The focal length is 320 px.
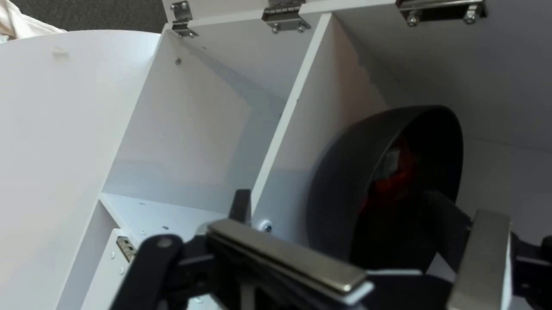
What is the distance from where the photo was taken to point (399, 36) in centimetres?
22.7

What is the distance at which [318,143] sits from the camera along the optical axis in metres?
0.250

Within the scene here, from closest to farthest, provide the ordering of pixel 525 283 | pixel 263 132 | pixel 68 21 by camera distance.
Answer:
pixel 525 283 → pixel 263 132 → pixel 68 21

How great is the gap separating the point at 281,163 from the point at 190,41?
0.975 ft

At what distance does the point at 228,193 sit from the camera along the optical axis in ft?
1.844

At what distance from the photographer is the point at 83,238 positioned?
43.4 centimetres

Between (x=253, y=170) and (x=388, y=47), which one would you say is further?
(x=253, y=170)

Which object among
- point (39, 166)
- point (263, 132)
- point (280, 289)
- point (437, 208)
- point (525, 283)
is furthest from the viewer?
point (263, 132)

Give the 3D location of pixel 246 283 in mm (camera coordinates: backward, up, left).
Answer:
(-90, -36, 9)

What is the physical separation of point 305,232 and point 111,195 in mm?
308

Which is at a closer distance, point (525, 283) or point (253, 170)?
point (525, 283)

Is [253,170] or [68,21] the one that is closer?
[253,170]

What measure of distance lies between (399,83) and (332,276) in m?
0.268

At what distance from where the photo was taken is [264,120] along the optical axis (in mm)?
574

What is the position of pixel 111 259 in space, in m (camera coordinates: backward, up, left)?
(-0.329, -0.107, 0.172)

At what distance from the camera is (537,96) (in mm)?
240

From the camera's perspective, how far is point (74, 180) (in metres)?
0.455

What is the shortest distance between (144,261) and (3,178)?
0.436 metres

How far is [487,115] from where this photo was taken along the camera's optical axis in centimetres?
30.8

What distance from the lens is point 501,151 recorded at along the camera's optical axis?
1.242 ft

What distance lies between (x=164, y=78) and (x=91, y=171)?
0.175m

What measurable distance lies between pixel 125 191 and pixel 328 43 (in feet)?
1.183

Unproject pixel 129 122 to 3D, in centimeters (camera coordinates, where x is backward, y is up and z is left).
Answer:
(-43.0, 4.7, 20.1)
